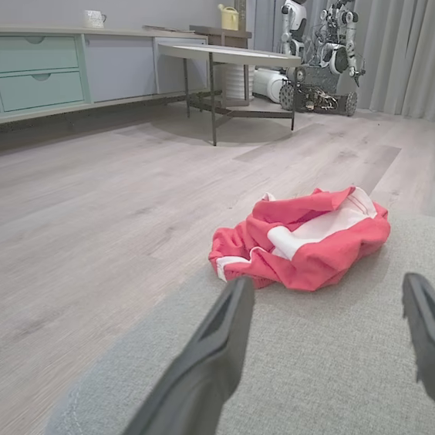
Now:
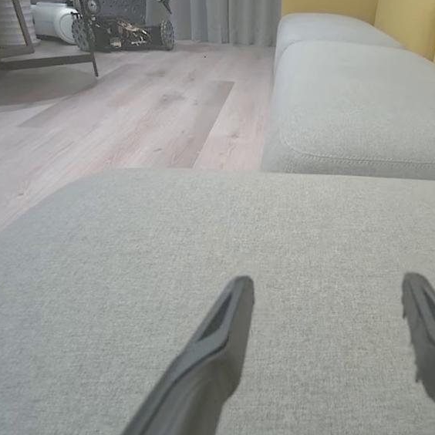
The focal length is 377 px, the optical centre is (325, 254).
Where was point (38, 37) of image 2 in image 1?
[253, 94]
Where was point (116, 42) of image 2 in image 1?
[310, 105]
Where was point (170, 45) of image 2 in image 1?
[351, 112]
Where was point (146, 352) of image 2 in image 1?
[377, 302]
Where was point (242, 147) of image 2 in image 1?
[401, 204]
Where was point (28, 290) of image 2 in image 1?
hidden
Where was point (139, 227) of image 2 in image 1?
hidden
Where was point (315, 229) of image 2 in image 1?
out of view
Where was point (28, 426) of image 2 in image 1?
[313, 319]
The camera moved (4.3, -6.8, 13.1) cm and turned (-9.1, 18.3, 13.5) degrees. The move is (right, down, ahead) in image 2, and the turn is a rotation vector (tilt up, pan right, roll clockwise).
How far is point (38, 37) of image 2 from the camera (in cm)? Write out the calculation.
In image 1: (253, 94)
Lens distortion: too large to triangulate
Depth by eye ≈ 270.7 cm
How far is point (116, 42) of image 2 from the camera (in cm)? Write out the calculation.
In image 1: (310, 105)
Lens distortion: too large to triangulate
Depth by eye ≈ 261.9 cm
